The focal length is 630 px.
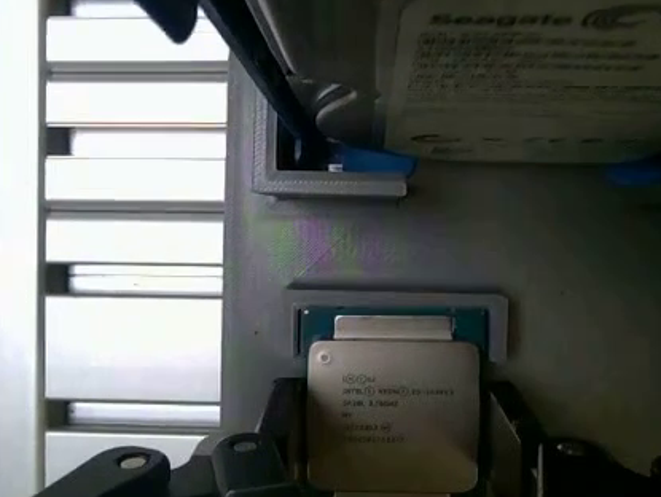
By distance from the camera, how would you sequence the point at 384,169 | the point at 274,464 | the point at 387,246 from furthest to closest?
the point at 387,246 > the point at 384,169 > the point at 274,464

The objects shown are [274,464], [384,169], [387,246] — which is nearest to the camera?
[274,464]

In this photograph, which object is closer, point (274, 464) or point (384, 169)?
point (274, 464)

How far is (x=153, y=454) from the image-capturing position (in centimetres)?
10.5

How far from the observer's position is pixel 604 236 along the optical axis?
16.5cm

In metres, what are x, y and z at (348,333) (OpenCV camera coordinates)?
(0.004, 0.021, 0.156)

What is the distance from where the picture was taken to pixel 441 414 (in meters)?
0.15

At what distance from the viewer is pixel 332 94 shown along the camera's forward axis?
9.0cm

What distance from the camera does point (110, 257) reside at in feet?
0.60

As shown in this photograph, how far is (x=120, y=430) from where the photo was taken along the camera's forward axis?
7.27 inches

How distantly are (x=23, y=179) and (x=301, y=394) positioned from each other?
0.10 metres

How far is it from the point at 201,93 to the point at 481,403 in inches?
4.44

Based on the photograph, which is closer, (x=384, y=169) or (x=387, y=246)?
(x=384, y=169)

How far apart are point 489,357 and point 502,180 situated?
0.05m

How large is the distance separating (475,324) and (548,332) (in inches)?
0.93

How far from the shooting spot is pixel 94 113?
18.1cm

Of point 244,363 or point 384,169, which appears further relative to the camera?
point 244,363

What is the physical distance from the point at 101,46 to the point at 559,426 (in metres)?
0.17

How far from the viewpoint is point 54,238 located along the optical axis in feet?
0.60

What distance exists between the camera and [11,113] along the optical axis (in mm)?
182

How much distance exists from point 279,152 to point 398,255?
5.1cm

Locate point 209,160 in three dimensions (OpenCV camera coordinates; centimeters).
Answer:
(-3.4, -2.5, 17.9)

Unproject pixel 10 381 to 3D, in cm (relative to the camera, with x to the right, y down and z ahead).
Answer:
(-9.3, 3.9, 18.5)
